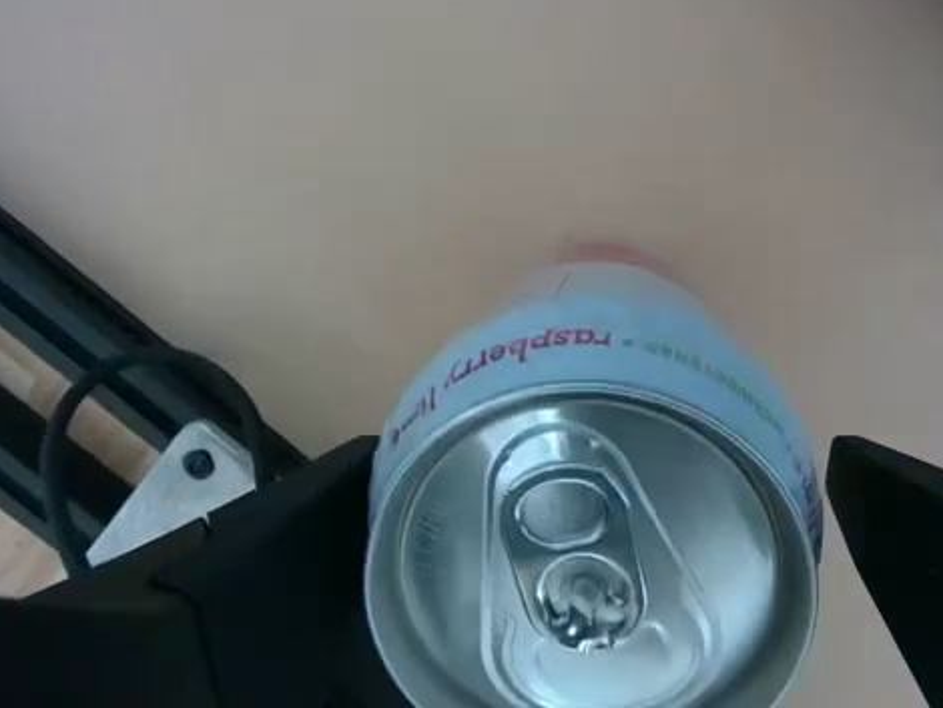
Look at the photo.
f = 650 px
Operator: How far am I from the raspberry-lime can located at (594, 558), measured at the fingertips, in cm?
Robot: ~2.8 centimeters.
